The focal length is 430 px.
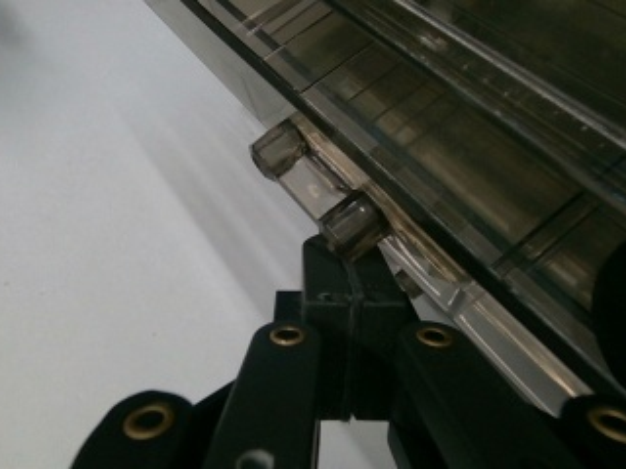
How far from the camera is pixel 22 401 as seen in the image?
174 mm

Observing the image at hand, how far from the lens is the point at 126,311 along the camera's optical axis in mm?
183

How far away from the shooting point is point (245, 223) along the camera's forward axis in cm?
19.0

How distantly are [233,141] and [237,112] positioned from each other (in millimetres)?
19

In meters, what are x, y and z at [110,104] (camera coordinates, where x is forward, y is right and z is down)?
(0.240, -0.117, -0.075)

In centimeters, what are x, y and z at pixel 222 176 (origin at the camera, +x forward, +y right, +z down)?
(20.3, -4.4, -2.8)

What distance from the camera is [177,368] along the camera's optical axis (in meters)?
0.168

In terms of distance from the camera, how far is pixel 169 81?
0.782 feet

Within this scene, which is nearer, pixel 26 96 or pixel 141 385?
pixel 141 385

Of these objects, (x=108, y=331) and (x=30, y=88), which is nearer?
(x=108, y=331)

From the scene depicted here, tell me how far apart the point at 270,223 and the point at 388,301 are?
0.119 meters

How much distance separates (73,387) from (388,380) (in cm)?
15.5

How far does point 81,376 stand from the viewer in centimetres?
17.4

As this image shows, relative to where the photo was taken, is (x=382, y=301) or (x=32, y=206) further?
(x=32, y=206)

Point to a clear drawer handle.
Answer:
(319, 186)

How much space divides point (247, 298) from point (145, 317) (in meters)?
0.046

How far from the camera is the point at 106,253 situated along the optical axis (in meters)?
0.198

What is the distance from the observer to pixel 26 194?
0.223 m
